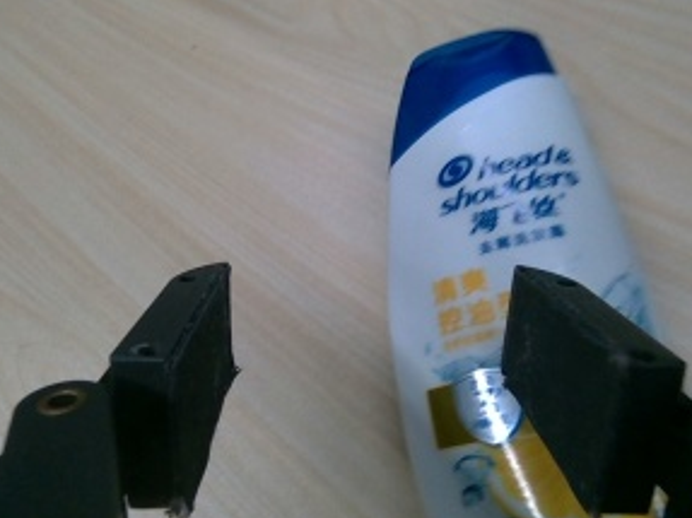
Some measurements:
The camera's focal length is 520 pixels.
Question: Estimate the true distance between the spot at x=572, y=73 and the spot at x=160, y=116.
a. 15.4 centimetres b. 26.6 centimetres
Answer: a

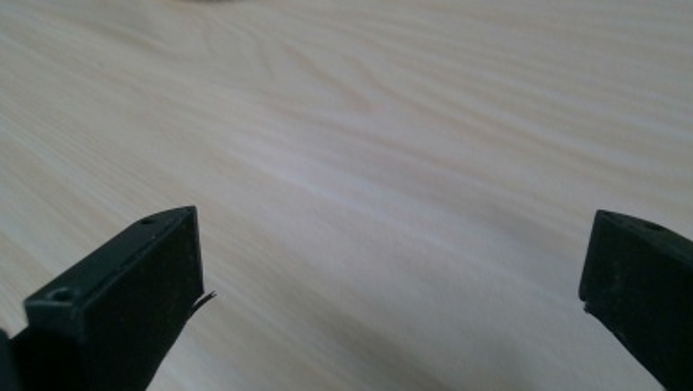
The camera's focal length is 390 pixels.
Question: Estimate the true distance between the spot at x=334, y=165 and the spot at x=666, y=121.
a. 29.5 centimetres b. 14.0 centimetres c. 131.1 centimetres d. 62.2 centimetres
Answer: b

